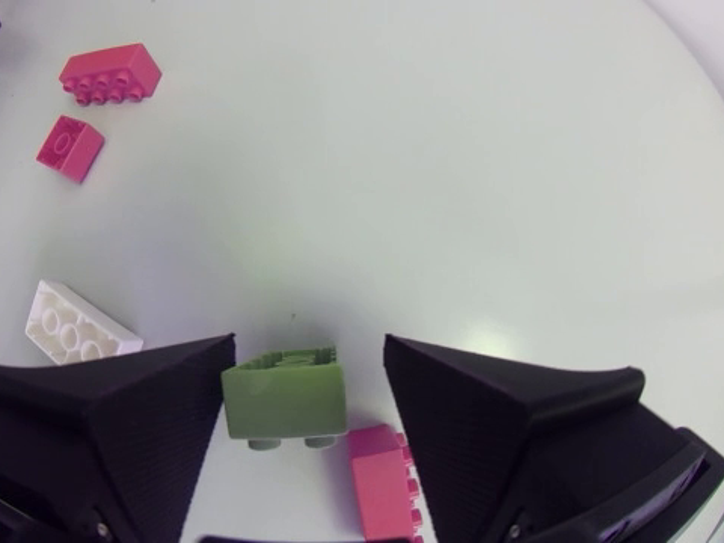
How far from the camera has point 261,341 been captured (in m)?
0.142

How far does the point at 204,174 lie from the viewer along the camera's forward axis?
150 millimetres

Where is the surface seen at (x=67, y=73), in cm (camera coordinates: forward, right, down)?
(12.2, -17.3, -11.9)

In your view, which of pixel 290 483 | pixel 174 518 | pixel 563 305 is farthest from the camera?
pixel 563 305

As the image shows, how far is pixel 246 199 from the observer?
0.492 ft

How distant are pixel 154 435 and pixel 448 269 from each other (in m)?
0.131

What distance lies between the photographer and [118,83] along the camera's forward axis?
0.442 feet

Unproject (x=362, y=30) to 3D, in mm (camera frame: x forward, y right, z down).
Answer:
(171, 5, -144)

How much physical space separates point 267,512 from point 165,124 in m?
0.208

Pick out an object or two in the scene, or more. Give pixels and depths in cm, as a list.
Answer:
- large red brick [382,483]: 10.8 cm
- lime green brick [282,400]: 8.0 cm
- white brick [79,326]: 11.6 cm

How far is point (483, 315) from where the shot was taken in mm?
152

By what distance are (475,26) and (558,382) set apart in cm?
22.4

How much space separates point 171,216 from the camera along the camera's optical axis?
0.146 metres

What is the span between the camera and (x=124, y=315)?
0.137 m

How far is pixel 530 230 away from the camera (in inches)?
6.30

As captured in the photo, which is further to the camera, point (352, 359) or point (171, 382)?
point (352, 359)

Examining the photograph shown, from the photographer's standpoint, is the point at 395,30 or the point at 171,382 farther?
the point at 395,30

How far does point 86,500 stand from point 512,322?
0.549 feet
